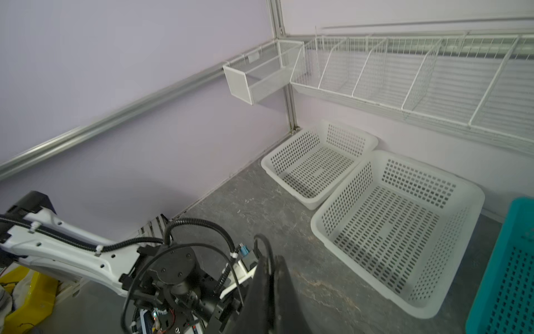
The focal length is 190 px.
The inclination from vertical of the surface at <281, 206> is 90°.
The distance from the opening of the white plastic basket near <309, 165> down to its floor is 0.098 meters.
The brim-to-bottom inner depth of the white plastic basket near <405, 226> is 0.100 meters.
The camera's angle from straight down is 49°.
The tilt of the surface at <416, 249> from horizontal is 1°.
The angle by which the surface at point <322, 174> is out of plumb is 89°.
